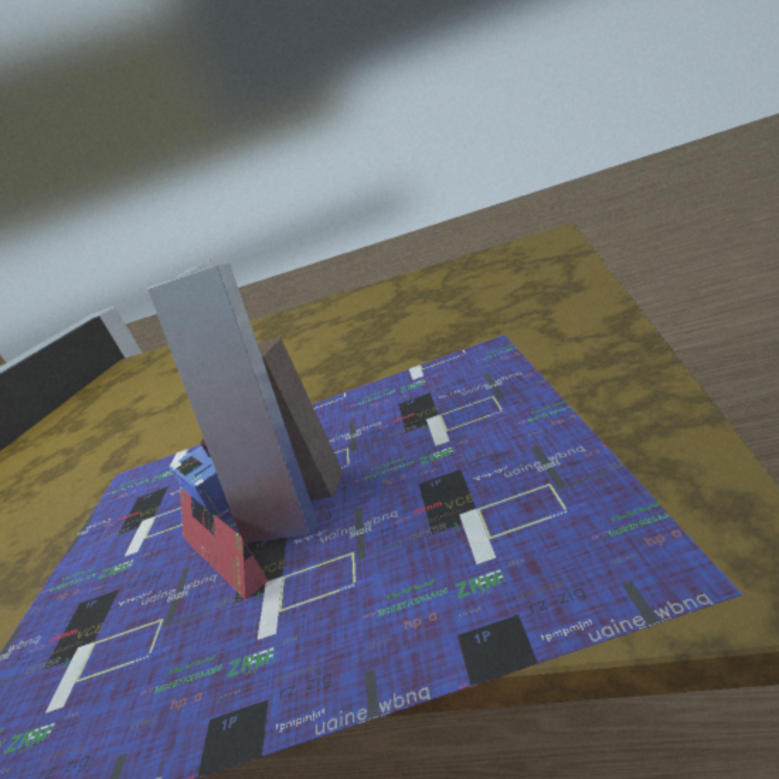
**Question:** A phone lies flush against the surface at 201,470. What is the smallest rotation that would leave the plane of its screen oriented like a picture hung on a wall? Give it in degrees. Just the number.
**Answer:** 89

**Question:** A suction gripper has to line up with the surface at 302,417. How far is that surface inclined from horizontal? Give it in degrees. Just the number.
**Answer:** 89

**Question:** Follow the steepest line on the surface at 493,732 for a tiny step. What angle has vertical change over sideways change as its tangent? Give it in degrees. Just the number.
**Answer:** 0

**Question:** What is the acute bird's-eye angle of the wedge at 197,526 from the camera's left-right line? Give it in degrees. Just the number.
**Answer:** 48

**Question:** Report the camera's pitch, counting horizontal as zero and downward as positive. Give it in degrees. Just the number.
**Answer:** 25

